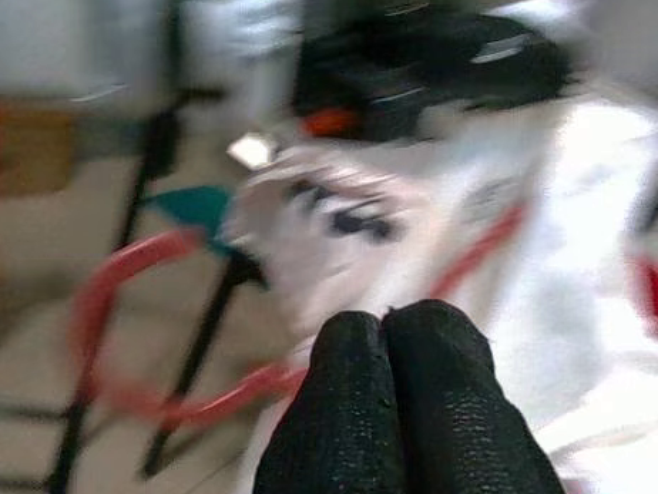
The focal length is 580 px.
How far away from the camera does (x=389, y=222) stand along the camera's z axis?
1.529 feet

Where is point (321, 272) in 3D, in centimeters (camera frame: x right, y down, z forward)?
(-0.6, 2.0, 43.6)

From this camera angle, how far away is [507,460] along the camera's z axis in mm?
60

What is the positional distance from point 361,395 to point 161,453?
990 millimetres

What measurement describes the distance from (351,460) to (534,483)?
0.019 metres

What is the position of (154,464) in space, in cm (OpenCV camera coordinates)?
(-29.8, 37.3, 96.7)

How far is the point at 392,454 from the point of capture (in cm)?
6.2

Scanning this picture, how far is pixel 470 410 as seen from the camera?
0.216ft

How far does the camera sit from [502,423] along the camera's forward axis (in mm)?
64

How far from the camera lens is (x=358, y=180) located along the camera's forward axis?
54.3 cm

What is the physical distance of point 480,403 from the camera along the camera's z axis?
6.7cm

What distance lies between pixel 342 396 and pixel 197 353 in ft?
2.681

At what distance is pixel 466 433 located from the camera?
63 millimetres

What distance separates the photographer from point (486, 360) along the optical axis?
3.18 inches

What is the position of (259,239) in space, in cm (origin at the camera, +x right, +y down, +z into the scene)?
(-6.5, -0.6, 54.7)
